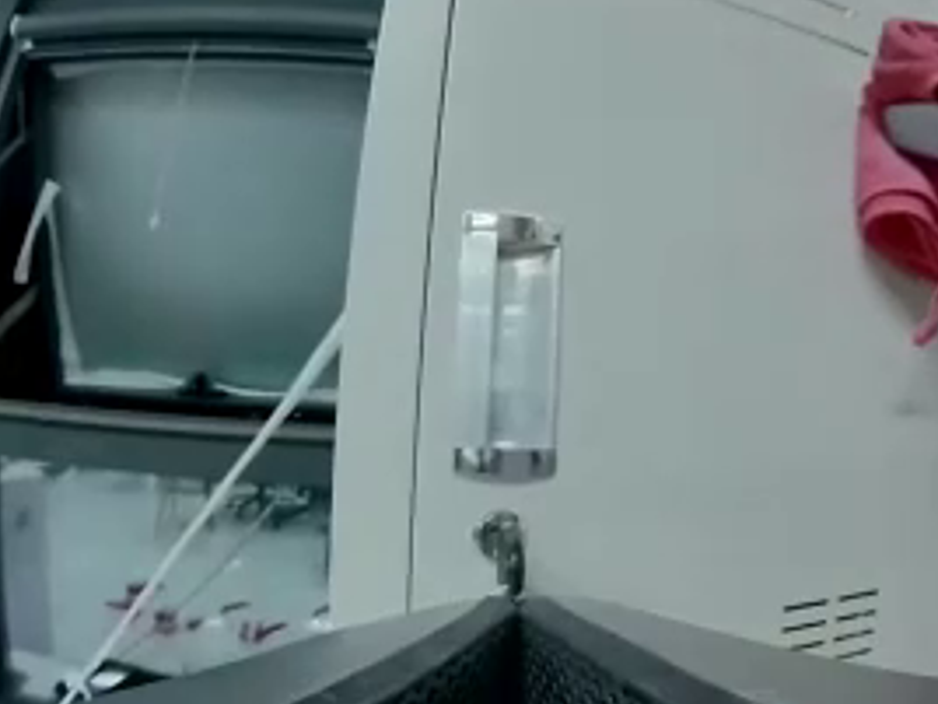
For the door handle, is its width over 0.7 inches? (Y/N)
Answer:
Y
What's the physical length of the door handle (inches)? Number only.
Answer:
4.2
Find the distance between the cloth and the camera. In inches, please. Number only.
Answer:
9.1
